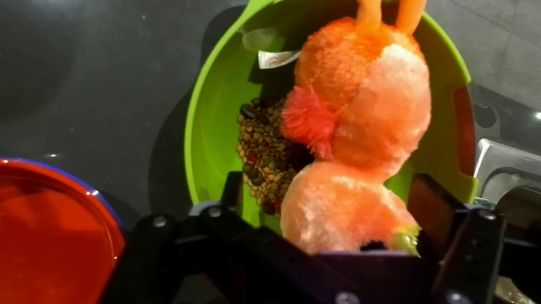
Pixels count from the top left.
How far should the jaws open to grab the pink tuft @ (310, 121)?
about 3.5cm
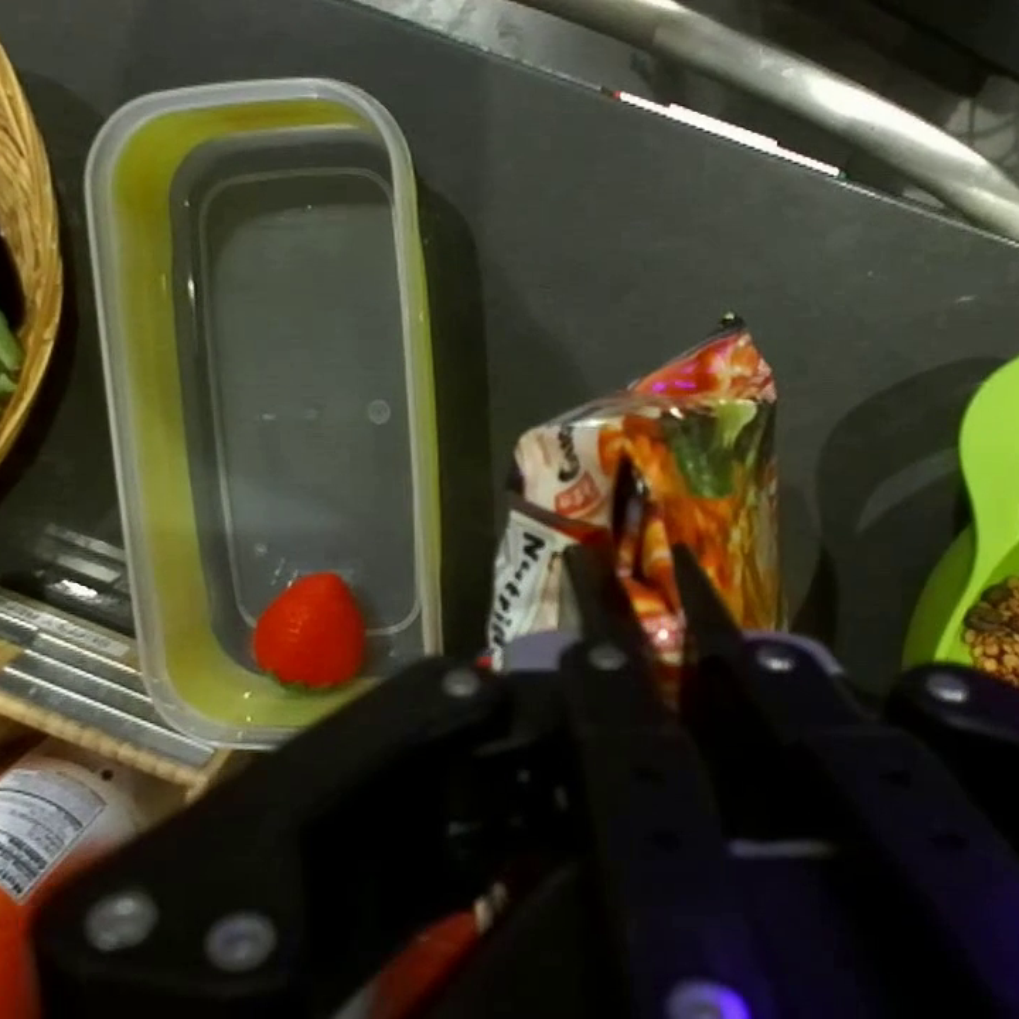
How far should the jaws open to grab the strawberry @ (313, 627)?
about 4.4cm
